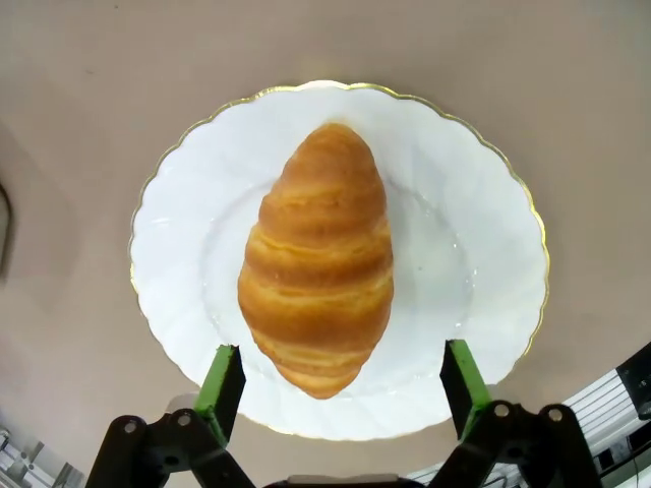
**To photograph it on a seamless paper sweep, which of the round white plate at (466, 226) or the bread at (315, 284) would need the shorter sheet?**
the bread

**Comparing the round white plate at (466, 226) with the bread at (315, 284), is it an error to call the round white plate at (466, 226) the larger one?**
no

